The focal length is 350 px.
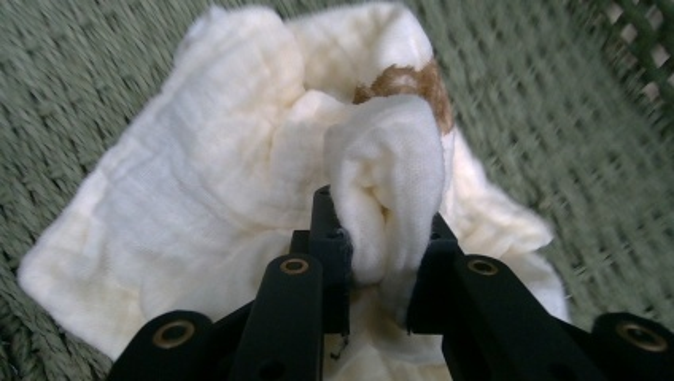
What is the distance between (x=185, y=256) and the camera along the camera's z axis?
0.351 feet

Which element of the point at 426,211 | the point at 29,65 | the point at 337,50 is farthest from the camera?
the point at 29,65

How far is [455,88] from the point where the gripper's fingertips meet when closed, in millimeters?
68

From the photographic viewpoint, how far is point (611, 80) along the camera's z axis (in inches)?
5.63

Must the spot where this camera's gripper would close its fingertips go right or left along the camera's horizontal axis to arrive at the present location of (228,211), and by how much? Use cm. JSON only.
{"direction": "left", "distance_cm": 4.3}

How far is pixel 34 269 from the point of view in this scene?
4.26 inches

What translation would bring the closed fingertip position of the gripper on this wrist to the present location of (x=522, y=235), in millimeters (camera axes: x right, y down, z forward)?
(53, 8, 3)

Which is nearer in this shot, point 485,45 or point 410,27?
point 410,27

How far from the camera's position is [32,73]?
0.135 meters

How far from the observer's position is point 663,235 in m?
0.138

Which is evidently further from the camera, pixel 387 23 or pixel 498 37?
pixel 498 37

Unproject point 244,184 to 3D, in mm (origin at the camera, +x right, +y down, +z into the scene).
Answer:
(-29, -2, 106)

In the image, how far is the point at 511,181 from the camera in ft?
0.453

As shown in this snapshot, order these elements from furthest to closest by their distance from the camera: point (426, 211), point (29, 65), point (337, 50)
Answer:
point (29, 65) → point (337, 50) → point (426, 211)

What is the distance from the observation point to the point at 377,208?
3.28 inches

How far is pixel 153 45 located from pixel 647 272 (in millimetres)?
218

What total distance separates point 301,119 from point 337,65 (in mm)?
19

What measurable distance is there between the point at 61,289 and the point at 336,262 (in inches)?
3.52

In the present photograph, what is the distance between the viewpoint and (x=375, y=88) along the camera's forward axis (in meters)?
0.089

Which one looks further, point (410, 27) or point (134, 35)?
point (134, 35)

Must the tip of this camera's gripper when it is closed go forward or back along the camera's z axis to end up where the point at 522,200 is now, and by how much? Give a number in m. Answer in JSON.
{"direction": "forward", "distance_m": 0.024}

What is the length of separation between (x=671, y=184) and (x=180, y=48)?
207mm

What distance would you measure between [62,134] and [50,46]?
0.036 m

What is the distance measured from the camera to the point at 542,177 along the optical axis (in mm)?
139

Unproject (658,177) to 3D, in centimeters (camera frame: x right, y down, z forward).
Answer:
(13.2, -0.6, 14.0)

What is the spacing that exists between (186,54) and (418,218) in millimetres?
98

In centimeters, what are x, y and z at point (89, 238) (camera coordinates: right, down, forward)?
(-7.9, 1.5, 10.9)
